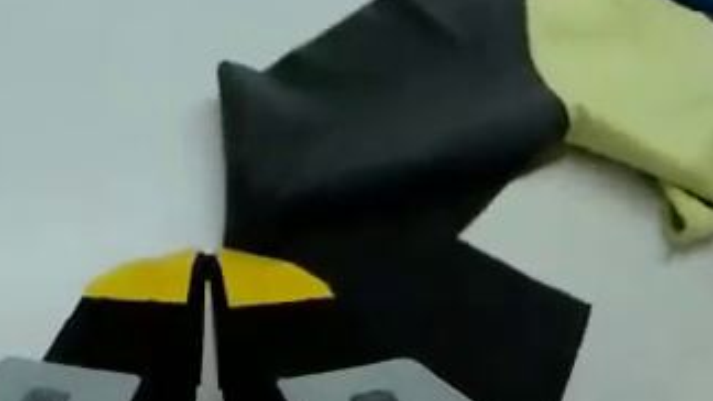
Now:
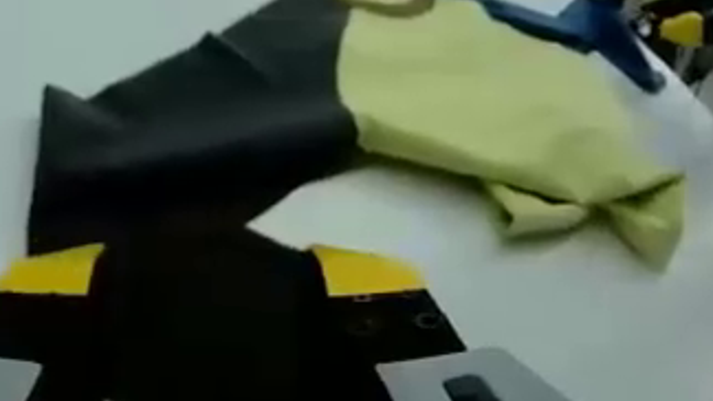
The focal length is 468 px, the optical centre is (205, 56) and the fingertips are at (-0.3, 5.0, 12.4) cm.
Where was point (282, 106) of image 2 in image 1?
[486, 82]
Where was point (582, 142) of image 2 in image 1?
out of view
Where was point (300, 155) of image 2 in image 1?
[514, 149]
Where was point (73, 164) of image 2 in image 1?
[273, 160]
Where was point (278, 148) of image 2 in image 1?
[495, 142]
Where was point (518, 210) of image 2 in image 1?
[689, 217]
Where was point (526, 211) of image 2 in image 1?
[694, 218]
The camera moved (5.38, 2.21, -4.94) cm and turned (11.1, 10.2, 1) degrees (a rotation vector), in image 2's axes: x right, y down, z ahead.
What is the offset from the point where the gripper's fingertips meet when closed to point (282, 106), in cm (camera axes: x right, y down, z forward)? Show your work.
Match in image 1: (486, 82)
Lens distortion: too large to triangulate
Estimated depth ≈ 25.4 cm
Right of the camera = (x - centre x) · depth / focal length = (282 - 205) · 25.4 / 468 = 4.2 cm
Down from the camera = (y - centre y) · depth / focal length = (106 - 56) · 25.4 / 468 = 2.7 cm
Offset = (right, down, depth) - fingertips = (4.2, 2.7, 25.4) - (-0.3, 5.0, 12.4) = (4.5, -2.3, 13.0) cm
Would the fingertips close on that exact spot? no
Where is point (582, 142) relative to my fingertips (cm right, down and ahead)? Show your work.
Match in image 1: out of view, so can't triangulate
Estimated depth ≈ 22.1 cm
Right of the camera ≈ 23.8 cm
Down from the camera ≈ 5.4 cm
Offset = (right, down, depth) - fingertips = (23.8, 5.4, 22.1) - (-0.3, 5.0, 12.4) = (24.1, 0.4, 9.7) cm
Would the fingertips close on that exact spot? no
